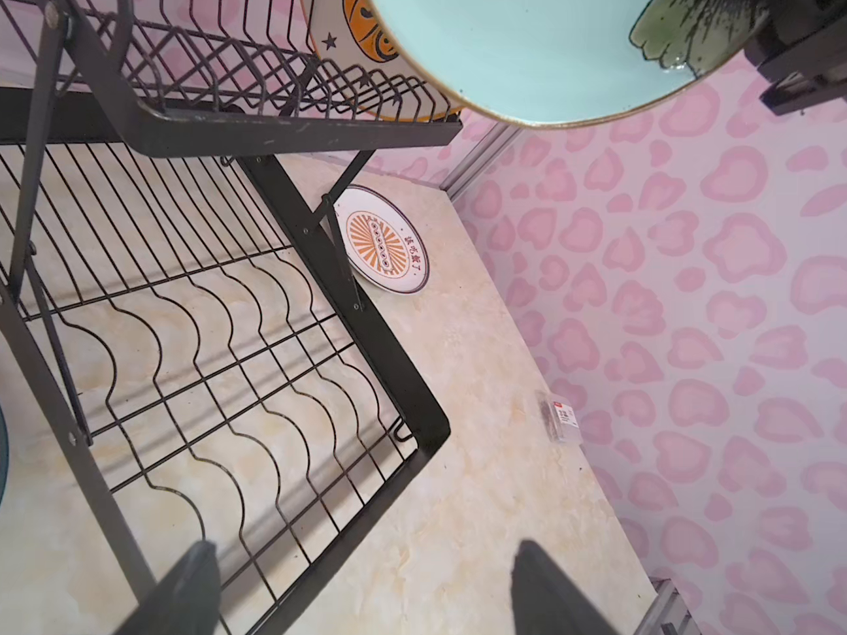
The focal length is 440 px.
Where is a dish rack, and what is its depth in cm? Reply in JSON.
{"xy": [245, 415], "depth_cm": 36.8}
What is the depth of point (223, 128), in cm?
16.8
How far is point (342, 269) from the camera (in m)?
0.459
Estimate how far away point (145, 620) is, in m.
0.071
